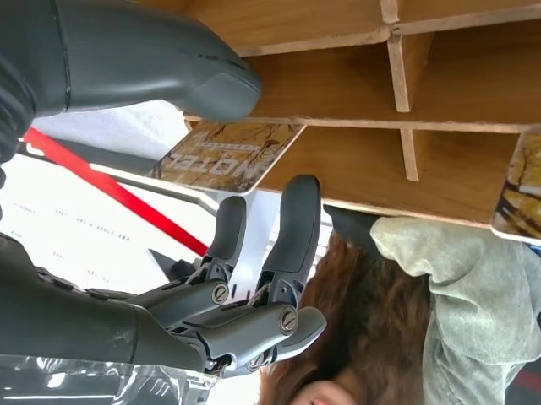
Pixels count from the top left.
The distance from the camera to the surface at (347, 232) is 606 millimetres.
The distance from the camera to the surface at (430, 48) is 115 millimetres.
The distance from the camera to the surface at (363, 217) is 563 millimetres.
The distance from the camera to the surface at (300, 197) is 138 millimetres.
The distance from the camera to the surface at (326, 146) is 150 millimetres.
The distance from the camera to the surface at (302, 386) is 557 millimetres.
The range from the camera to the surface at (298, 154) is 154 millimetres.
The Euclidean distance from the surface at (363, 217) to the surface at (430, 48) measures 463 millimetres.
